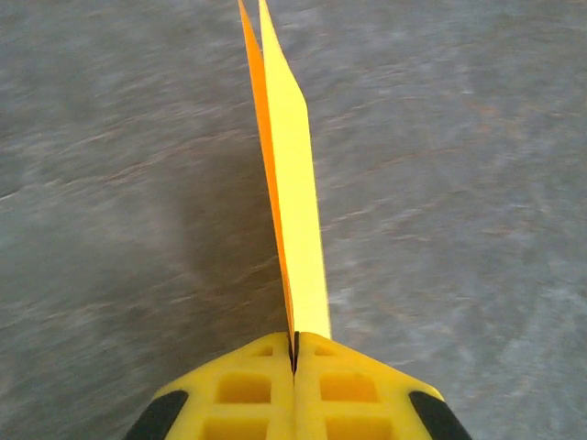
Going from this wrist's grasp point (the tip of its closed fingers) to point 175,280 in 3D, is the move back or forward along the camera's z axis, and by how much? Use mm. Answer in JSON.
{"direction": "forward", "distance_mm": 54}

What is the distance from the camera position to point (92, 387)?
0.423ft

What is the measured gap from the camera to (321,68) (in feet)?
0.659

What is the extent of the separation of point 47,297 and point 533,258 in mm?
275

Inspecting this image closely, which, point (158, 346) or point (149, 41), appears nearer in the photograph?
point (158, 346)

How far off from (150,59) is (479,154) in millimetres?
207

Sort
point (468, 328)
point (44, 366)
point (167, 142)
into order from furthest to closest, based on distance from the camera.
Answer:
point (468, 328), point (167, 142), point (44, 366)

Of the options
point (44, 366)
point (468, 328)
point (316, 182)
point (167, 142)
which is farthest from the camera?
point (468, 328)

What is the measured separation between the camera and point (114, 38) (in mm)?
158

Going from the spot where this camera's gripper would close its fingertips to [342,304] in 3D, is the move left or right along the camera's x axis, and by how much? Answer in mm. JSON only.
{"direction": "right", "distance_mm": 22}

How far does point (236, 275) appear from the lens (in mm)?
158

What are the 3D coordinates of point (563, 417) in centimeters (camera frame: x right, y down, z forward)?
(16.6, 12.5, 22.2)

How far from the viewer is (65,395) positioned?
125mm

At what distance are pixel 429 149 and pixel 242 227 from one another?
131 mm

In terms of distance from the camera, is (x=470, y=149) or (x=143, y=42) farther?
(x=470, y=149)

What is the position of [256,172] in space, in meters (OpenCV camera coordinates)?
(-0.020, -0.021, 0.172)

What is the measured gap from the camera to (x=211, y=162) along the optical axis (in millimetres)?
164

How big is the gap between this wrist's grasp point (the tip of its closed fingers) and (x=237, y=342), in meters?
0.067

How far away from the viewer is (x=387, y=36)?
228 mm

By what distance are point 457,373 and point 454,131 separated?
149mm

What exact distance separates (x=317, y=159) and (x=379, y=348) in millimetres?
101

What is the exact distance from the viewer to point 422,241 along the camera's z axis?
20.5cm

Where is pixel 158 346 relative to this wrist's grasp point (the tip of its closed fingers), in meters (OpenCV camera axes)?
(-0.055, 0.016, 0.047)

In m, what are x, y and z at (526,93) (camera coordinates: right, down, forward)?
(0.180, -0.097, 0.278)

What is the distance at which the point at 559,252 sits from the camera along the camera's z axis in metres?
0.254

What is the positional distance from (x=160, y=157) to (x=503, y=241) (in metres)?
0.213

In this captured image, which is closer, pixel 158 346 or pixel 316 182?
pixel 158 346
